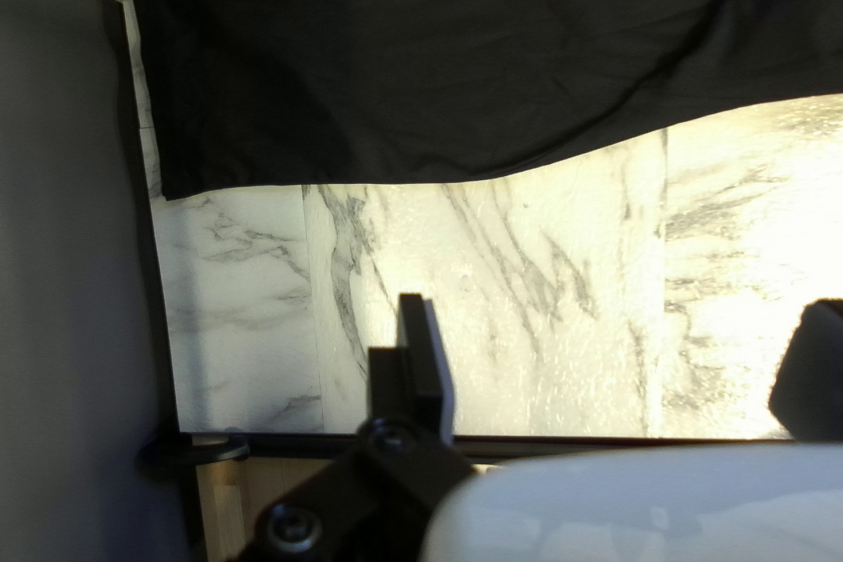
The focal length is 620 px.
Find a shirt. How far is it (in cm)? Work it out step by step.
Position in the image: (482, 100)
Endpoints: (151, 97), (797, 97)
Apparent size = 797 − 151 = 646 px
Actual size ≈ 53.6 cm
Depth = focal length × actual size ÷ apparent size = 620 × 53.6 ÷ 646 = 51.4 cm
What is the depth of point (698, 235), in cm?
50.3
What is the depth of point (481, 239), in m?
0.543
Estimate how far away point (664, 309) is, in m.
0.520
